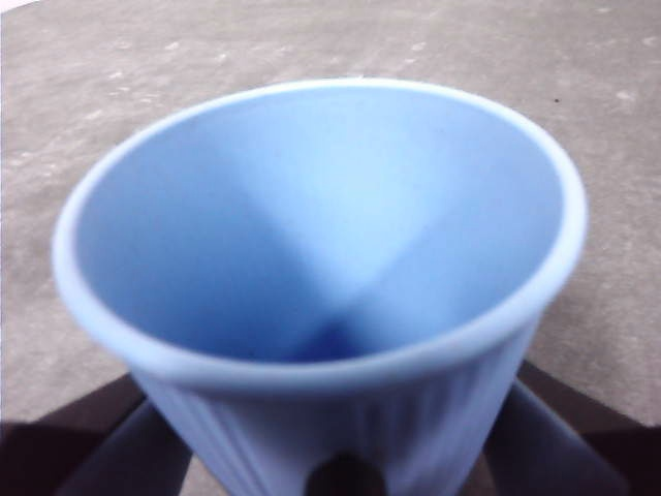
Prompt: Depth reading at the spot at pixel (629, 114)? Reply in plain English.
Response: The photo places the spot at pixel (629, 114) at a depth of 27 centimeters.

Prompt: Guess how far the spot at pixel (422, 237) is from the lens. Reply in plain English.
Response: The distance between the lens and the spot at pixel (422, 237) is 12 centimeters.

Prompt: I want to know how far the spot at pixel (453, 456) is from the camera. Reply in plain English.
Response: The camera's distance to the spot at pixel (453, 456) comes out to 8 centimeters.

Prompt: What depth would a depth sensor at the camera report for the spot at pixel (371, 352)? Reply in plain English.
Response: The camera is separated from the spot at pixel (371, 352) by 15 centimeters.

